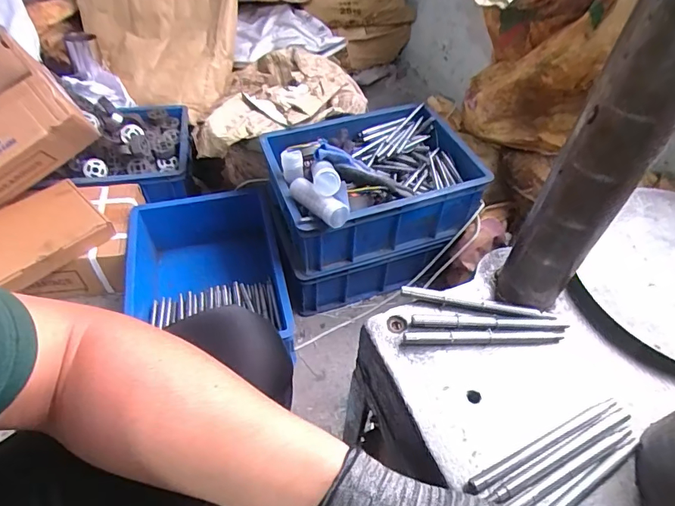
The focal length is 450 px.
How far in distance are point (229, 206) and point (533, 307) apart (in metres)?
0.74

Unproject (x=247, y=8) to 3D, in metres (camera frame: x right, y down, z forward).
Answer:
(-0.292, -0.788, 1.448)

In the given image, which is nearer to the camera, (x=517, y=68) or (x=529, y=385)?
(x=529, y=385)

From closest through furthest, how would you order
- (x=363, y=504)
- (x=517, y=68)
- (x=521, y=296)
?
(x=363, y=504), (x=521, y=296), (x=517, y=68)

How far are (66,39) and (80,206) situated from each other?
0.63 metres

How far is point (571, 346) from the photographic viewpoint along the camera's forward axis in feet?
1.50

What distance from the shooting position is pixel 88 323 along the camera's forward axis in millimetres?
343

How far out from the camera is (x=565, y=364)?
444 mm

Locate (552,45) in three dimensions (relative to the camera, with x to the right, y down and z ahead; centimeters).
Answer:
(40.9, -39.5, 85.6)

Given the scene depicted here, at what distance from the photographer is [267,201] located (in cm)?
101.9

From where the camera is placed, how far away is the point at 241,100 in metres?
1.01

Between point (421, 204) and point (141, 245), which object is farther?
point (141, 245)

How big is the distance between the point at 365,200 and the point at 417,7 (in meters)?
1.06

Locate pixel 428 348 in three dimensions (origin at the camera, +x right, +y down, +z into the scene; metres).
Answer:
(0.093, 0.096, 0.455)

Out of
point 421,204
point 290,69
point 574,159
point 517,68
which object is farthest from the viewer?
point 290,69

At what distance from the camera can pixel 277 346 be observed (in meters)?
0.43

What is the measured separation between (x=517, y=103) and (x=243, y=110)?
0.59 meters

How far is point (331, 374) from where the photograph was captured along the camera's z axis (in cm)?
90.5

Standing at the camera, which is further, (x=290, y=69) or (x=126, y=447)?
(x=290, y=69)

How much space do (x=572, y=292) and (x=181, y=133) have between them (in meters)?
1.04

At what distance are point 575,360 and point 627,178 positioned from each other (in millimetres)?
192

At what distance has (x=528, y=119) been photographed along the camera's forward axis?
0.98 m

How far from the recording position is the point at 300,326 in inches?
38.89
